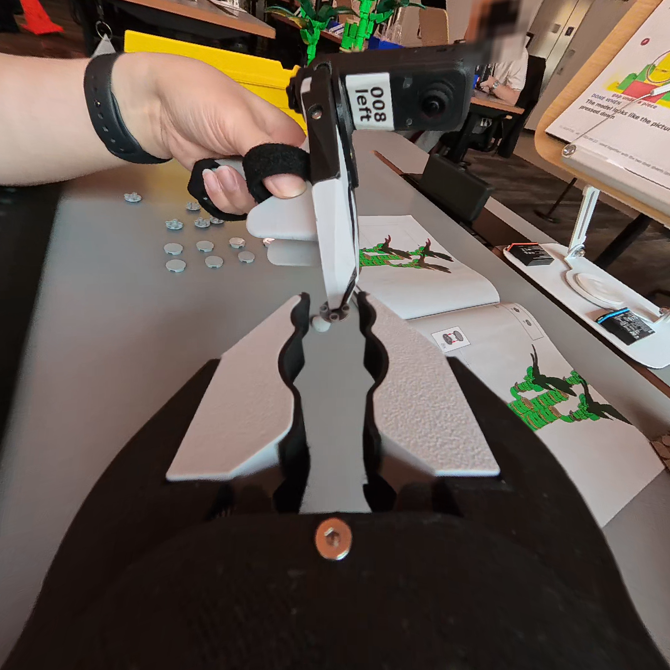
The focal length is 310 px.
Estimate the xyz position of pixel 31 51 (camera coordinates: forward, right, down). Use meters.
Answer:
(2.792, -2.798, -2.620)

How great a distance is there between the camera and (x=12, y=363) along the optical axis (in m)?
0.18

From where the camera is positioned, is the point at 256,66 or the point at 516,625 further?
the point at 256,66

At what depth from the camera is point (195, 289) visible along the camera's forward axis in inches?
10.43

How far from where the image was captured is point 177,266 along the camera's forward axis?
0.28m

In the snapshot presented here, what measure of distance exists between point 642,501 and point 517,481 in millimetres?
252

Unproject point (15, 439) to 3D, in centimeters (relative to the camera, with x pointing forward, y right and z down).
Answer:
(16.6, -16.6, 5.4)

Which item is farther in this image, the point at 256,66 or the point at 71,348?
the point at 256,66

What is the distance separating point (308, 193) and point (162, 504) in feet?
0.52

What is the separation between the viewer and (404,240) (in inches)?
15.89

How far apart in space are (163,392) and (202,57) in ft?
1.97

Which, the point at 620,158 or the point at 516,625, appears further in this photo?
the point at 620,158

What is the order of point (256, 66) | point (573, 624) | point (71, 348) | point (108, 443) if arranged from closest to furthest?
1. point (573, 624)
2. point (108, 443)
3. point (71, 348)
4. point (256, 66)

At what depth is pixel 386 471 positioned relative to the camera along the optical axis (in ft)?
0.24

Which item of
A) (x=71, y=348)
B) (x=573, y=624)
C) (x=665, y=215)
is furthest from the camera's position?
(x=665, y=215)

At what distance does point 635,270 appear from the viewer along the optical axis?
2.42 meters

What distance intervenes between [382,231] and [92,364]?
34.0cm

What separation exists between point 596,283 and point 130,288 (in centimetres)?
54.2

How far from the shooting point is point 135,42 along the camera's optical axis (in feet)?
1.51

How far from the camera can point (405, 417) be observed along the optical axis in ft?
0.25

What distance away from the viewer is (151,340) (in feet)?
0.73

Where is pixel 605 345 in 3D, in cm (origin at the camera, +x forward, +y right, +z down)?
(34.5, 30.4, 1.1)

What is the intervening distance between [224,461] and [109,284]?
0.25 meters
